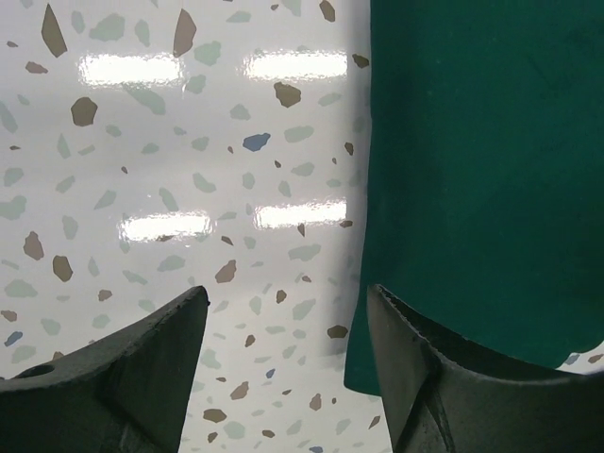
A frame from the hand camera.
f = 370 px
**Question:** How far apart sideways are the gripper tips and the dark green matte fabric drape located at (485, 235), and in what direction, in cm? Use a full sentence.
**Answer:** In the left-right direction, the dark green matte fabric drape located at (485, 235) is displaced from the claw by 13.2 cm to the right.

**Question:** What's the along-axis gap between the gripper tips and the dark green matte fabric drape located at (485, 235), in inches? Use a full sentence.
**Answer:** The gripper's remaining advance to be level with the dark green matte fabric drape located at (485, 235) is 3.4 in.

